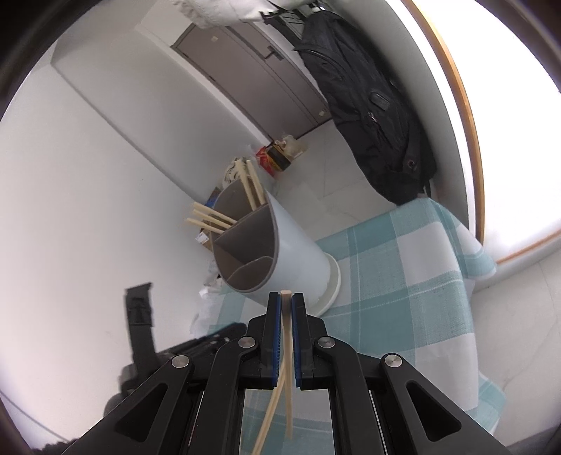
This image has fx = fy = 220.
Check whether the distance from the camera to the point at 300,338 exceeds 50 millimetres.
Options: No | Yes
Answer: Yes
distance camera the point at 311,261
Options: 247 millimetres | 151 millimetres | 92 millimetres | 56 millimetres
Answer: 247 millimetres
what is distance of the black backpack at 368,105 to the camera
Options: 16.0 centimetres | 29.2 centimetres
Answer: 29.2 centimetres
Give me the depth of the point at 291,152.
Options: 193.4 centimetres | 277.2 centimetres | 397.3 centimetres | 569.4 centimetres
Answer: 193.4 centimetres
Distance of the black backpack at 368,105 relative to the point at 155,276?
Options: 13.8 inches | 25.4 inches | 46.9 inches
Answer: 46.9 inches
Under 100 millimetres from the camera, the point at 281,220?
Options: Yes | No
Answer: No
